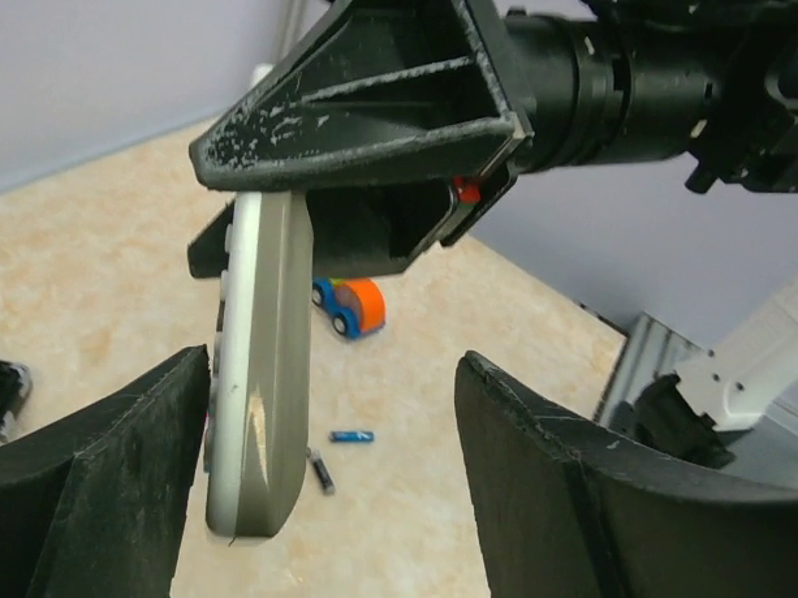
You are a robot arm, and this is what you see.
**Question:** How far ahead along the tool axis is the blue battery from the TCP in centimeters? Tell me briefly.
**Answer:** The blue battery: 17.1 centimetres.

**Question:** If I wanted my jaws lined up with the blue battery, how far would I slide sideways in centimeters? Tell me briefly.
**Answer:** My estimate is 1.2 centimetres right.

